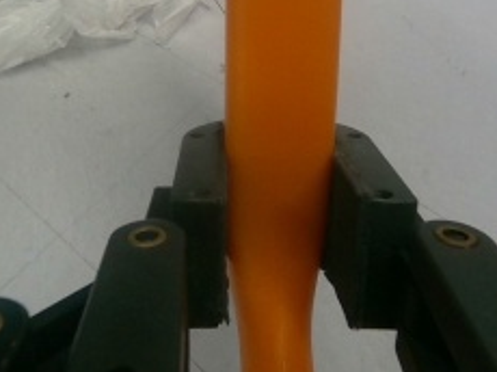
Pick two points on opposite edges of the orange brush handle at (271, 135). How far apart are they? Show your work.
Actual span ≈ 2.1 cm
Opposite edges: (225, 135), (333, 136)
Span in the image = sqrt((333 - 225)^2 + (136 - 135)^2) = 108 px
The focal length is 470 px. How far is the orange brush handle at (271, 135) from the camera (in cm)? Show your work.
Distance = focal length * actual span / span in the image = 470 * 2.1 / 108 = 9.1 cm
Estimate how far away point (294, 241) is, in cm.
9.2
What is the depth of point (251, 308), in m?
0.10
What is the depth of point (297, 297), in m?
0.09
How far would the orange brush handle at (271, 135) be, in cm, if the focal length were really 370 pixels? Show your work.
Distance = focal length * actual span / span in the image = 370 * 2.1 / 108 = 7.2 cm
